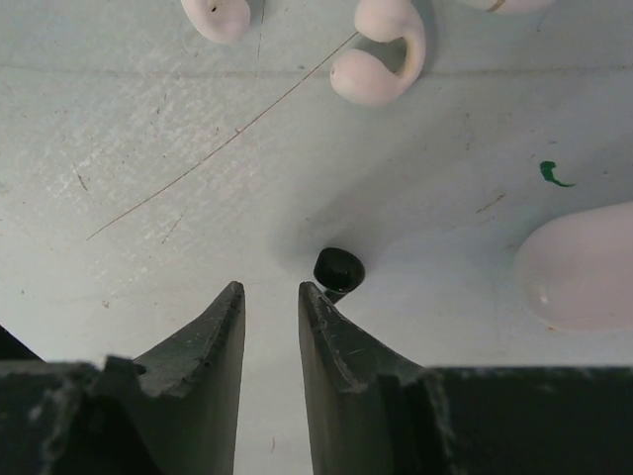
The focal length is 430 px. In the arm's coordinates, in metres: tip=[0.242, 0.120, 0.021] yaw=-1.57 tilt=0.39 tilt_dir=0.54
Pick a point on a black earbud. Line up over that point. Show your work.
Black earbud: pixel (338, 268)
Where the gripper would land: (279, 261)
Error right in the image ≈ 0.023 m
Error up in the image ≈ 0.004 m
Image right, in the arm's axes = (cos(yaw), sin(yaw)) = (cos(-1.57), sin(-1.57)) = (0.001, -1.000)
Image up, in the arm's axes = (-sin(yaw), cos(yaw)) = (1.000, 0.001)
Move = error right × image right + error up × image up = 0.023 × (0.001, -1.000) + 0.004 × (1.000, 0.001) = (0.004, -0.023) m
Target = tip + move = (0.242, 0.120) + (0.004, -0.023) = (0.246, 0.097) m
Distance to move = √(0.004² + (-0.023)²) = 0.023 m
Already lined up (within 0.02 m)? 0.023 ≥ 0.02, so no
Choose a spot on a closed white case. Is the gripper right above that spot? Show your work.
Closed white case: pixel (609, 262)
Where the gripper would land: (279, 261)
Error right in the image ≈ 0.096 m
Error up in the image ≈ 0.026 m
Image right, in the arm's axes = (cos(yaw), sin(yaw)) = (cos(-1.57), sin(-1.57)) = (0.001, -1.000)
Image up, in the arm's axes = (-sin(yaw), cos(yaw)) = (1.000, 0.001)
Move = error right × image right + error up × image up = 0.096 × (0.001, -1.000) + 0.026 × (1.000, 0.001) = (0.026, -0.096) m
Target = tip + move = (0.242, 0.120) + (0.026, -0.096) = (0.268, 0.024) m
Distance to move = √(0.026² + (-0.096)²) = 0.099 m
Lined up (within 0.02 m)? 0.099 ≥ 0.02, so no
